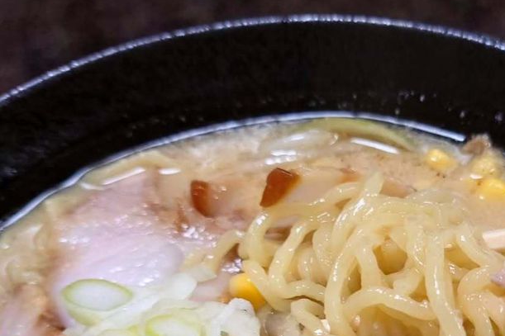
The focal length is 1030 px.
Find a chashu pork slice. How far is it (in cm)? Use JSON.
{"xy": [131, 237], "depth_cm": 23.4}
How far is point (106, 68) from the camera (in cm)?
25.3
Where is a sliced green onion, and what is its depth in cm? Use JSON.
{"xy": [94, 296], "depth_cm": 20.8}
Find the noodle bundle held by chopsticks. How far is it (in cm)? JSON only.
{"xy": [407, 302], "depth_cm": 20.0}
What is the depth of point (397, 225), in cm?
20.9
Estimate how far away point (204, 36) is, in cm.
25.9
